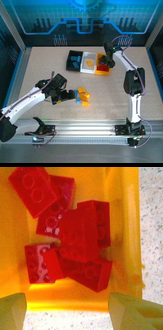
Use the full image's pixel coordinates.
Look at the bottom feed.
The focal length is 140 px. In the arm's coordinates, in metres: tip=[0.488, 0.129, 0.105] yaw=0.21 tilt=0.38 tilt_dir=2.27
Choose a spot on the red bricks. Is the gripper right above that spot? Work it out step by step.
Red bricks: pixel (75, 242)
Spot straight below the gripper: (76, 274)
Offset right in the image ≈ 0.000 m
Offset up in the image ≈ 0.035 m
Image right, in the arm's axes = (cos(yaw), sin(yaw)) = (cos(0.21), sin(0.21)) = (0.978, 0.208)
Image up, in the arm's axes = (-sin(yaw), cos(yaw)) = (-0.208, 0.978)
Move = offset right * image right + offset up * image up = 0.000 * (0.978, 0.208) + 0.035 * (-0.208, 0.978) = (-0.007, 0.034) m
Target = tip + move = (0.488, 0.129) + (-0.007, 0.034) = (0.481, 0.163) m
Length of the move = sqrt((-0.007)^2 + 0.034^2) = 0.035 m
Lined up (within 0.02 m)? 0.035 >= 0.02, so no
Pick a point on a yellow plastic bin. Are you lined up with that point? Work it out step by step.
Yellow plastic bin: pixel (125, 214)
Spot straight below the gripper: (76, 274)
Offset right in the image ≈ 0.039 m
Offset up in the image ≈ 0.057 m
Image right, in the arm's axes = (cos(yaw), sin(yaw)) = (cos(0.21), sin(0.21)) = (0.978, 0.208)
Image up, in the arm's axes = (-sin(yaw), cos(yaw)) = (-0.208, 0.978)
Move = offset right * image right + offset up * image up = 0.039 * (0.978, 0.208) + 0.057 * (-0.208, 0.978) = (0.026, 0.064) m
Target = tip + move = (0.488, 0.129) + (0.026, 0.064) = (0.514, 0.193) m
Length of the move = sqrt(0.026^2 + 0.064^2) = 0.069 m
Lined up (within 0.02 m)? 0.069 >= 0.02, so no
